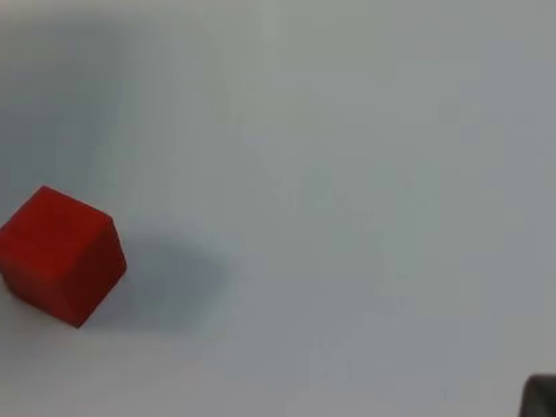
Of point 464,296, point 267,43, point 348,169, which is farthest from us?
point 267,43

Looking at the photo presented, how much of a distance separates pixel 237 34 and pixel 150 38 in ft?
0.223

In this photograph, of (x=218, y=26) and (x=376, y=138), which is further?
(x=218, y=26)

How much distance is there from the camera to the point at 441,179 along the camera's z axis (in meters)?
0.525

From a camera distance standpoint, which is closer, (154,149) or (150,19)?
(154,149)

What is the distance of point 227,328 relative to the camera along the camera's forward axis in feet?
1.502

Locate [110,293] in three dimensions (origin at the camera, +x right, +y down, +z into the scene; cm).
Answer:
(-9.9, 5.0, 47.7)

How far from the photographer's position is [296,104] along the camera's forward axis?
57.8 centimetres

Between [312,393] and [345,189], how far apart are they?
0.147 m

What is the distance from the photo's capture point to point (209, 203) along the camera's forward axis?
52.0cm

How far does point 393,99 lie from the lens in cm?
57.7

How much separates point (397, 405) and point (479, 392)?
0.043m

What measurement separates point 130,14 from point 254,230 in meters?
0.253

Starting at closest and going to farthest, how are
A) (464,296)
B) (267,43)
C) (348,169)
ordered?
(464,296) < (348,169) < (267,43)

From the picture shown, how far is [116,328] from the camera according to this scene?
0.462 metres

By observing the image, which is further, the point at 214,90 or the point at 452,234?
the point at 214,90

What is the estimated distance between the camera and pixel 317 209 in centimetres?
51.3

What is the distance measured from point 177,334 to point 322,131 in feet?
0.601

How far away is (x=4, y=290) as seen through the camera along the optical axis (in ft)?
1.582

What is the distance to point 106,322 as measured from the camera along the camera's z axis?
46.4 centimetres

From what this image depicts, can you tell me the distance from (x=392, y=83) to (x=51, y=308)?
286 mm

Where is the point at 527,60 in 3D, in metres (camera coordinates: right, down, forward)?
(0.180, -0.107, 0.597)

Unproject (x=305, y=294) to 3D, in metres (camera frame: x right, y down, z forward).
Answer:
(0.016, 0.050, 0.470)
